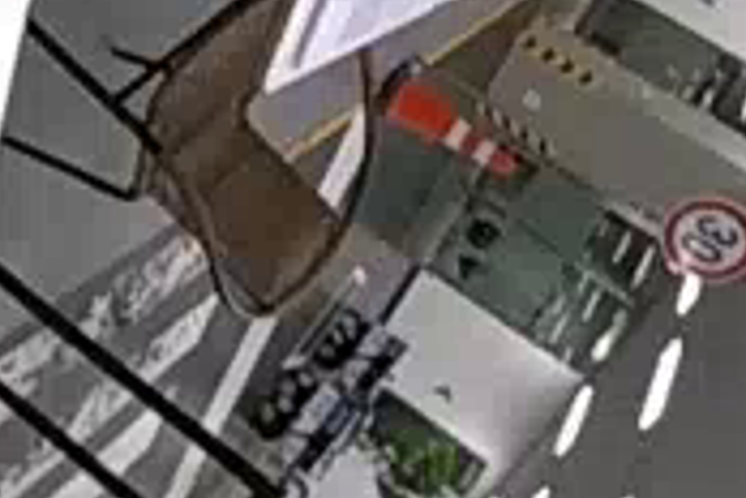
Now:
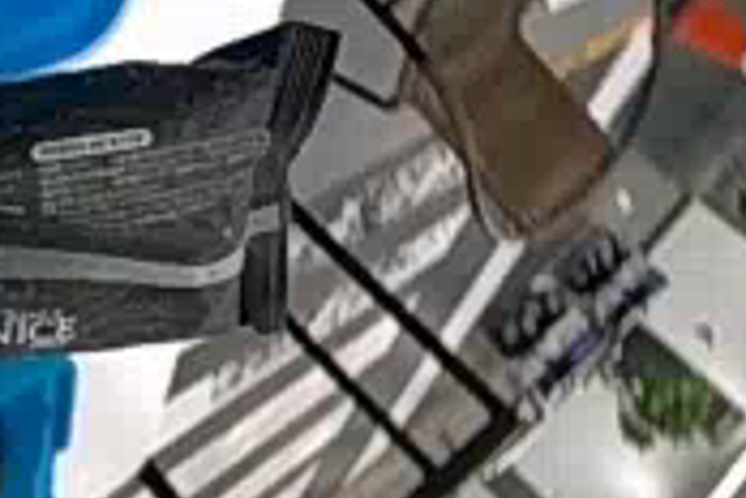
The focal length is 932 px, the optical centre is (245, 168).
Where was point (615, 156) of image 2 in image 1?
[342, 231]
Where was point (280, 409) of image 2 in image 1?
out of view
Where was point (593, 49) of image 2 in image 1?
[317, 134]
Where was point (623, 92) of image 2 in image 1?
[347, 172]
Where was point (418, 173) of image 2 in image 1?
[164, 265]
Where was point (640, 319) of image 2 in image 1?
[386, 386]
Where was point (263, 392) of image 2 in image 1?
out of view
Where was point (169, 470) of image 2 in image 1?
out of view
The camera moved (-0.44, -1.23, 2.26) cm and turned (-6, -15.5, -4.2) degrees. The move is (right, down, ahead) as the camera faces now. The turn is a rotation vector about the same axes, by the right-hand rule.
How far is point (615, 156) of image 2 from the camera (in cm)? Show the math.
In image 1: (342, 231)
Lens distortion: small
Corrected for the turn = (342, 231) rotated by (6, 15.5, 4.2) degrees = (609, 151)
Shift in x = 609 - 615 = -6 px, too small to triangulate
Depth by eye: about 187.5 cm
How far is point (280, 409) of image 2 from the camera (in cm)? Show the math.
In image 1: out of view, so can't triangulate
Depth by eye: about 442.2 cm
